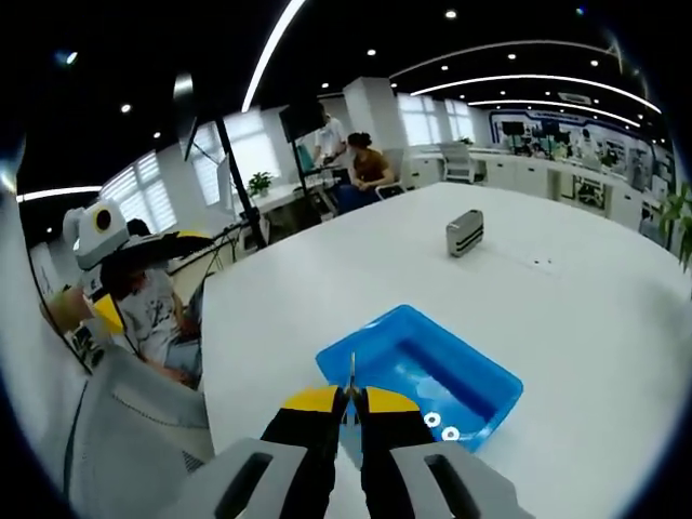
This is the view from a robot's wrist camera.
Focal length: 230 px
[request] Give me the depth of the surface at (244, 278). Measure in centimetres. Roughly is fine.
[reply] About 56 centimetres.
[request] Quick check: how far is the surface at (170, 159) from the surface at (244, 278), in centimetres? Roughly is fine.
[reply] About 405 centimetres.
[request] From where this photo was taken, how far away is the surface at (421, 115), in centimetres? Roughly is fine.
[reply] About 410 centimetres.
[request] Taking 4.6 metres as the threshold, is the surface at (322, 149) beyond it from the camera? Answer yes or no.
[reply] No.
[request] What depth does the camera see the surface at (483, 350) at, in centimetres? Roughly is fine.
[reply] About 23 centimetres.
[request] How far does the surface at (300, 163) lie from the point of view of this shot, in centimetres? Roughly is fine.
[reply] About 169 centimetres.
